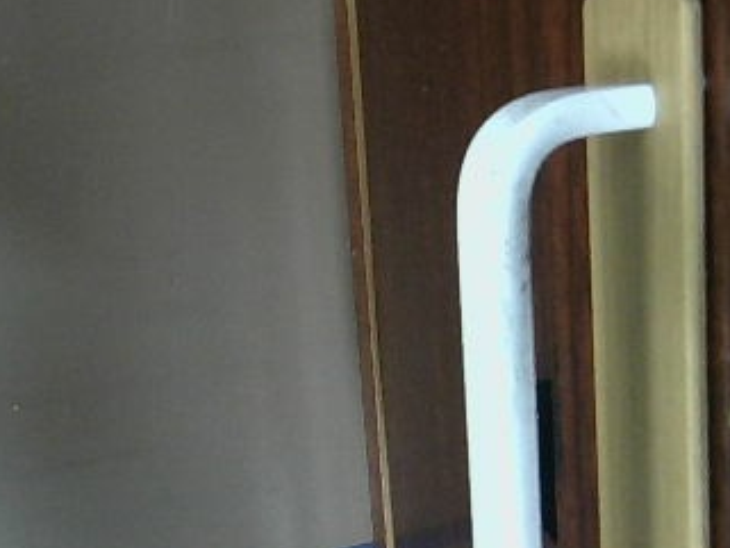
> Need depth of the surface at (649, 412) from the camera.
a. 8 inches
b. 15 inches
a. 8 inches
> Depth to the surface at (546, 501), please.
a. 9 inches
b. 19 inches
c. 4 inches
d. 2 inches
a. 9 inches
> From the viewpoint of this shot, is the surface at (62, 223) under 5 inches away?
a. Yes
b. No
b. No
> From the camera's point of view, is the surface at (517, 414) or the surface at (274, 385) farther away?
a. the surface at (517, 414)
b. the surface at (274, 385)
b. the surface at (274, 385)
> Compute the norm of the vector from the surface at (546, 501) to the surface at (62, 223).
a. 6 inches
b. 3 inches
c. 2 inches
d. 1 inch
a. 6 inches
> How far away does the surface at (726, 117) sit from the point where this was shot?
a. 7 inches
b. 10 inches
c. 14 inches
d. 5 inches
a. 7 inches
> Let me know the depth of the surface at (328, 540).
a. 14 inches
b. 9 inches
a. 14 inches
